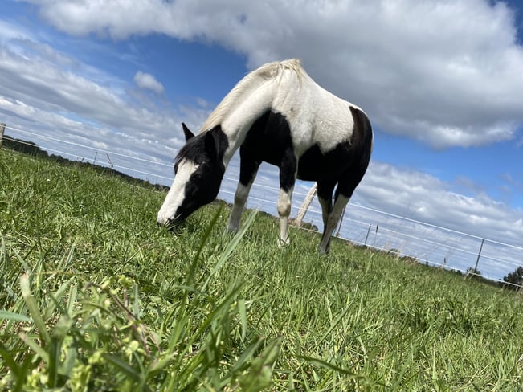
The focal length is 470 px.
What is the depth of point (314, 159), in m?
3.841
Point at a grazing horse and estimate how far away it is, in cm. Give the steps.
Pixel: (276, 140)
Endpoints: (175, 173), (369, 124)
Apparent size = sqrt((369 - 175)**2 + (173 - 124)**2) = 200 px
Real size ~ 148.0 cm
Distance = focal length * real size / apparent size = 470 * 148.0 / 200 = 347.8 cm
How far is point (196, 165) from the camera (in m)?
3.020
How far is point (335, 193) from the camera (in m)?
4.791
